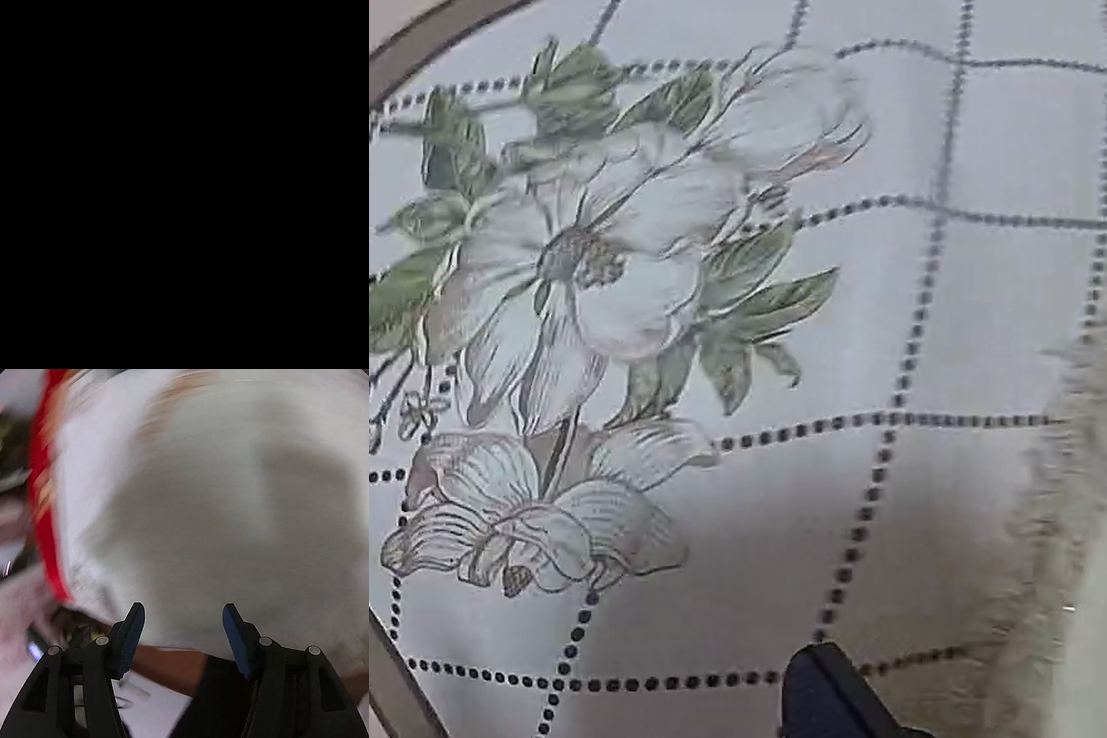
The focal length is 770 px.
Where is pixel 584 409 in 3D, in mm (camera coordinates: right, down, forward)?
(-37, 10, 184)

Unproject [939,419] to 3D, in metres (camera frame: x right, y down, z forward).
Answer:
(0.049, 0.011, 0.179)

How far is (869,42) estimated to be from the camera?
205mm

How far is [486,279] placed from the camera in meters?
0.192

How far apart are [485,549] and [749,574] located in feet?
0.218

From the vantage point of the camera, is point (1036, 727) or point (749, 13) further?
point (749, 13)

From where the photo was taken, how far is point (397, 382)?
18.9 centimetres

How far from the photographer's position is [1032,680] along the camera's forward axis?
161 millimetres

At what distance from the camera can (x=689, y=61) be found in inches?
8.12

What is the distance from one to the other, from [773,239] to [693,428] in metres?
0.051

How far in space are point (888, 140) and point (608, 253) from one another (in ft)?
0.260

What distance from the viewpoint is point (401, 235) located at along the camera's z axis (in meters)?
0.196

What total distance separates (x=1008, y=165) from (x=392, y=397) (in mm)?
178

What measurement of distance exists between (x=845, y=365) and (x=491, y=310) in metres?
0.090

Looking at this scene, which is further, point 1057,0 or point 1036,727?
point 1057,0

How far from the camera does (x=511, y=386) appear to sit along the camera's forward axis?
186 mm

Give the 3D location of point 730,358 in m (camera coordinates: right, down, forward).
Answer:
(-0.002, -0.003, 0.183)

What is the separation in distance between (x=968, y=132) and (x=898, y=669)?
135mm

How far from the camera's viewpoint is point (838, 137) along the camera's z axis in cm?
19.4

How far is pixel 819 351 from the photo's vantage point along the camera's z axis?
18.2cm

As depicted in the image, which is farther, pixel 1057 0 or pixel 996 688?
pixel 1057 0
